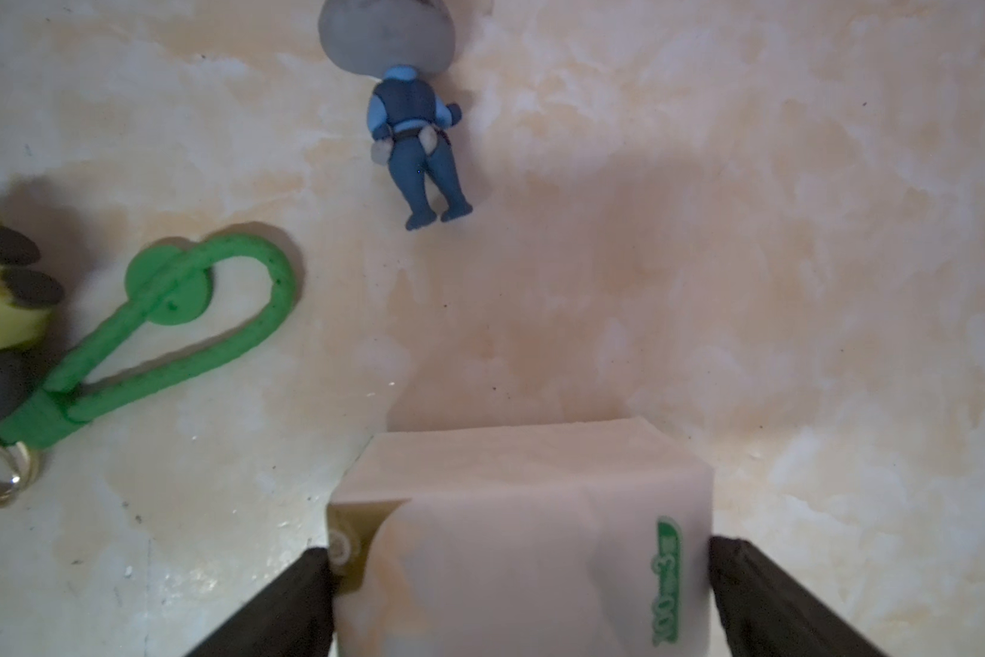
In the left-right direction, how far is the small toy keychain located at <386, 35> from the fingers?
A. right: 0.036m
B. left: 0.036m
B
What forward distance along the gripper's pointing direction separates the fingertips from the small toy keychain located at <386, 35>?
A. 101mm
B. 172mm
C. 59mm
C
